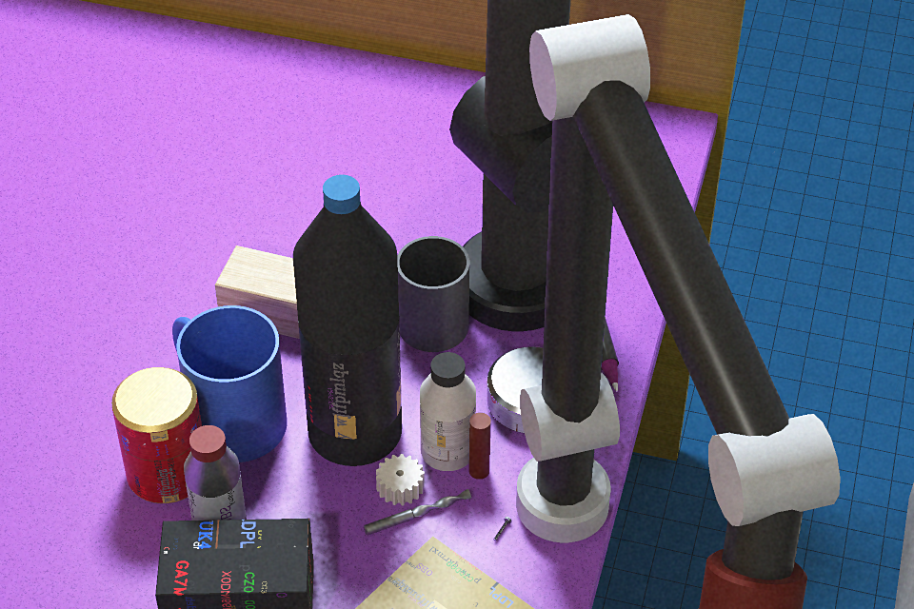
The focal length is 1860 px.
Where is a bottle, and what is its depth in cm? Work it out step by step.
Location: (213, 477)
Opposite edges: (184, 477), (239, 470)
Size in pixels = sqrt((239 - 184)^2 + (477 - 470)^2) = 55 px
Physical size: about 4.7 cm
Depth = focal length * physical size / size in pixels = 1860 * 4.7 / 55 = 158.9 cm
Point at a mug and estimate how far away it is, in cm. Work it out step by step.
Location: (233, 356)
Opposite edges: (218, 306), (253, 459)
Size in pixels = sqrt((253 - 218)^2 + (459 - 306)^2) = 157 px
Physical size: about 14.3 cm
Depth = focal length * physical size / size in pixels = 1860 * 14.3 / 157 = 169.4 cm
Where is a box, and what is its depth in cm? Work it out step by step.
Location: (235, 564)
Opposite edges: (158, 563), (313, 563)
Size in pixels = 313 - 158 = 155 px
Physical size: about 12.9 cm
Depth = focal length * physical size / size in pixels = 1860 * 12.9 / 155 = 154.8 cm
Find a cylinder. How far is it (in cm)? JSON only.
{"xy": [480, 445], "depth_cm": 166.3}
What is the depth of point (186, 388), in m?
1.627
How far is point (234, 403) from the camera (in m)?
1.649
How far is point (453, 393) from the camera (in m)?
1.638
